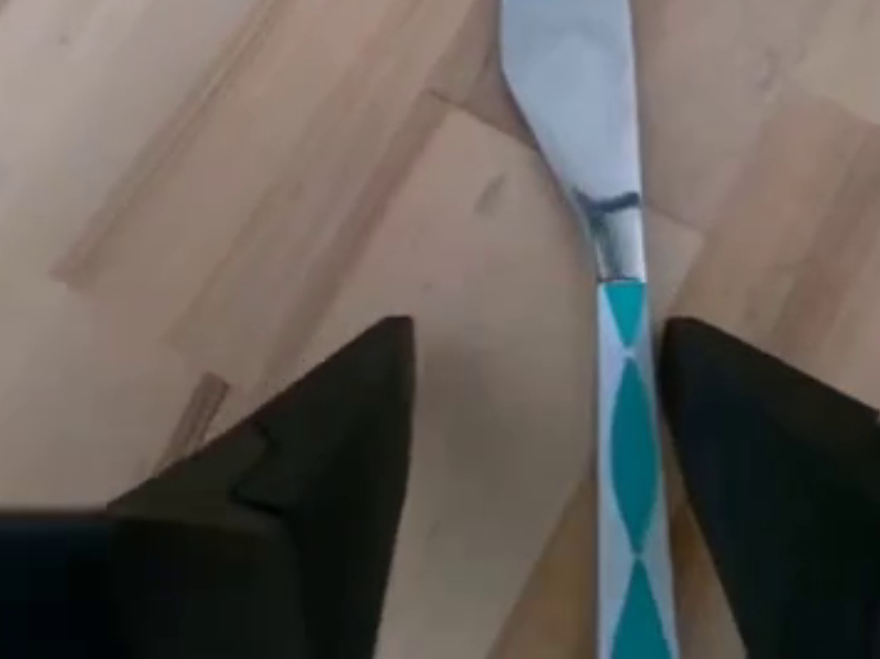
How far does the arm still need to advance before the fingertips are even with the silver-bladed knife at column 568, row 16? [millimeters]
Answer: Looks like 22 millimeters.
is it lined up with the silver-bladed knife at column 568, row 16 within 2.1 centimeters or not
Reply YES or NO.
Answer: NO
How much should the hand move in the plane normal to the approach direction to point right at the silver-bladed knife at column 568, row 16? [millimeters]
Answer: Move 4 millimeters to the right and 44 millimeters up.
